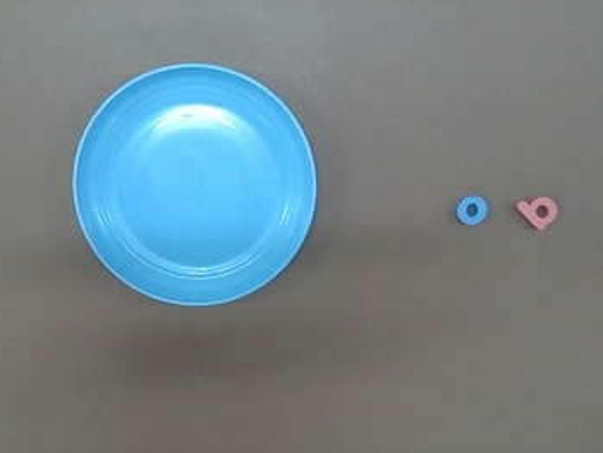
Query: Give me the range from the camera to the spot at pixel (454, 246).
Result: 59.1 centimetres.
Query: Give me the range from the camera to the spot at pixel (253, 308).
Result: 58.2 centimetres.
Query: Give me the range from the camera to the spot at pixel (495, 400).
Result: 61.9 centimetres.
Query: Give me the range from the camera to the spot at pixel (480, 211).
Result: 58.4 centimetres.
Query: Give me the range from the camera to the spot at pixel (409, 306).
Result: 59.6 centimetres.
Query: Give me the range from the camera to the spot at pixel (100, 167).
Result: 53.4 centimetres.
